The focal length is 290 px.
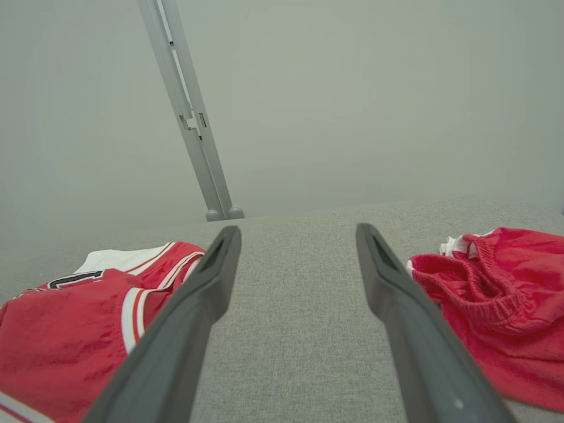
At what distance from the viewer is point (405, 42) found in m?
0.614

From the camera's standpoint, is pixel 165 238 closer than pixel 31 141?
Yes

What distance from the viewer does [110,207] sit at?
2.785 feet

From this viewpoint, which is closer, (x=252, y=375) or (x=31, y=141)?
(x=252, y=375)

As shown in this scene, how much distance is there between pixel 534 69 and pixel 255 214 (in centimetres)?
76.5

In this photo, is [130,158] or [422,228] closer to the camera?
[422,228]

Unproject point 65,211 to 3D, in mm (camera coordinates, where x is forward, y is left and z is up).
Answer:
(862, 652, 1)

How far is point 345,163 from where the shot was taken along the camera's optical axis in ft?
2.450

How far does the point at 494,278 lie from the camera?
205 millimetres

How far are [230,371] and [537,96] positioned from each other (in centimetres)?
87.0

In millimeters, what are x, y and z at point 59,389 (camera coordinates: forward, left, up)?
(196, 156, -124)

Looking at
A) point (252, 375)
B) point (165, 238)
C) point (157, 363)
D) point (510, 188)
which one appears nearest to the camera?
point (157, 363)

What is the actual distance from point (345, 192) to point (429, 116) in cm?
27.5

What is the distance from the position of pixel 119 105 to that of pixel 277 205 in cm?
47.5

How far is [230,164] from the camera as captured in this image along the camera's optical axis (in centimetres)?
77.0

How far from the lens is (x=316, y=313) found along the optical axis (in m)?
0.266

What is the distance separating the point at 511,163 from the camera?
72.5cm

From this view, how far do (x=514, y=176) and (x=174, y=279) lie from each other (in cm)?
86.5

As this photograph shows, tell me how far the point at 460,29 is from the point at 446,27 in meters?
0.033

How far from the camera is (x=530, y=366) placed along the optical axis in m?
0.179

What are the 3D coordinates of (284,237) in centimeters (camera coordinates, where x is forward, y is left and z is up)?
(39.7, -0.3, -3.6)

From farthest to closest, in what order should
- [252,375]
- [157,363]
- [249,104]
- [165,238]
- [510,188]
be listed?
1. [510,188]
2. [249,104]
3. [165,238]
4. [252,375]
5. [157,363]

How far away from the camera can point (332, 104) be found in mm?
681
